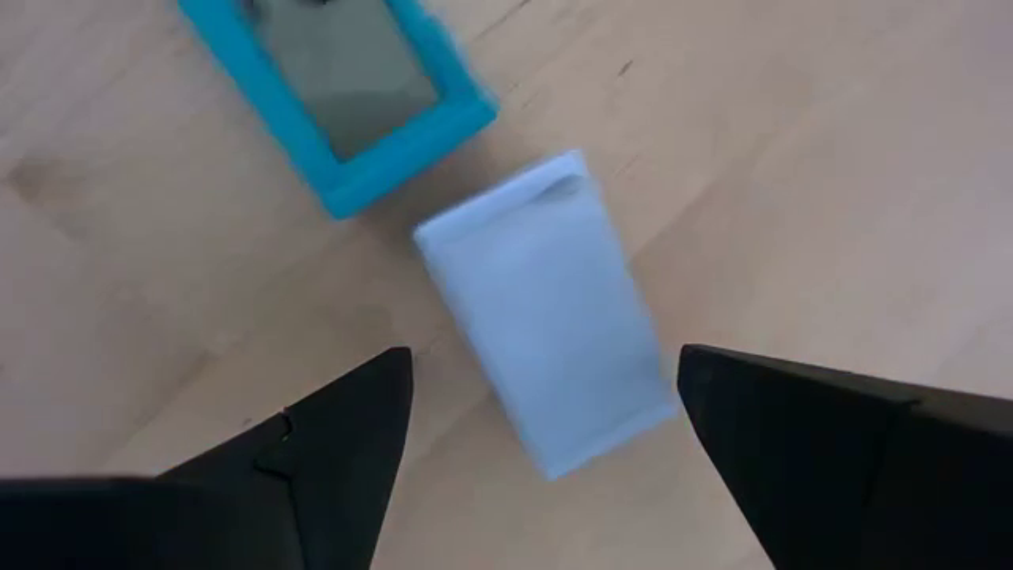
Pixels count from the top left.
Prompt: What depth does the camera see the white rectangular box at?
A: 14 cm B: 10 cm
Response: B

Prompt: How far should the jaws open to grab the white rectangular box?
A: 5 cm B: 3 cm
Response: B

